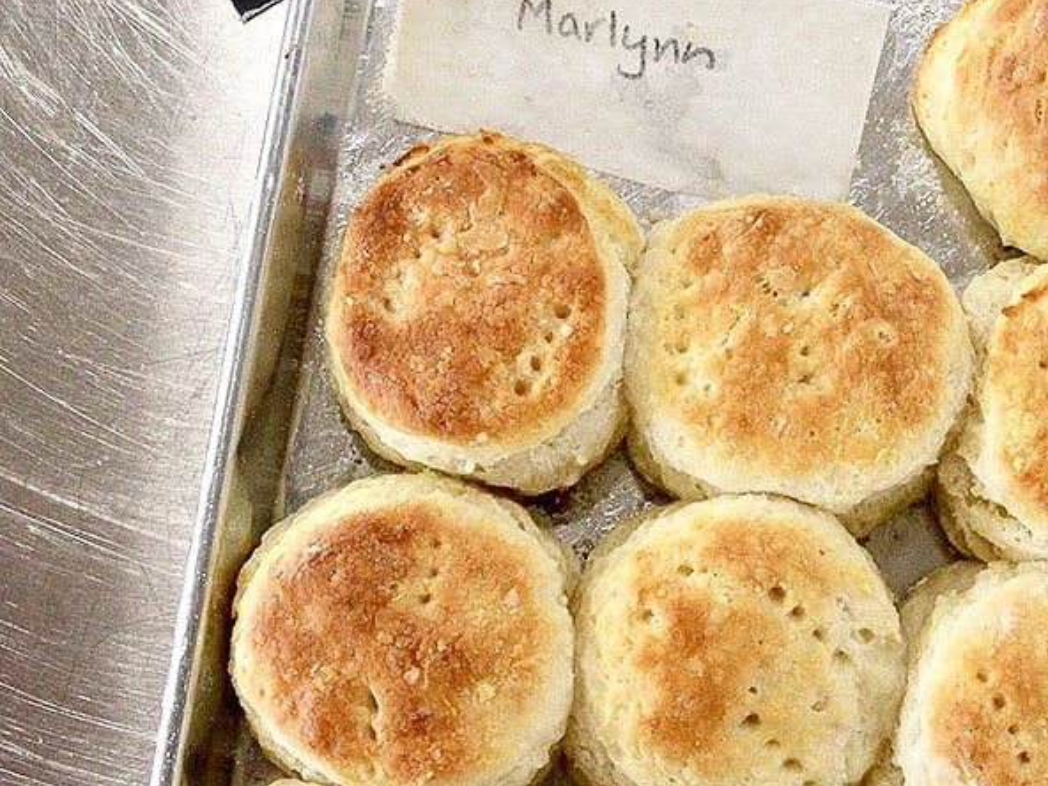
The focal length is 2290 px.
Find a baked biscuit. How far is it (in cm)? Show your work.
Location: (484, 312)
Edges: (480, 135), (491, 482)
Size in pixels = √((491 − 480)² + (482 − 135)²) = 347 px
Physical size ≈ 8.1 cm
Depth = focal length × physical size ÷ size in pixels = 2290 × 8.1 ÷ 347 = 53.5 cm
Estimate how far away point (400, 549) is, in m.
0.524
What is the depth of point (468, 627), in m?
0.519
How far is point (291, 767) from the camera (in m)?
0.533
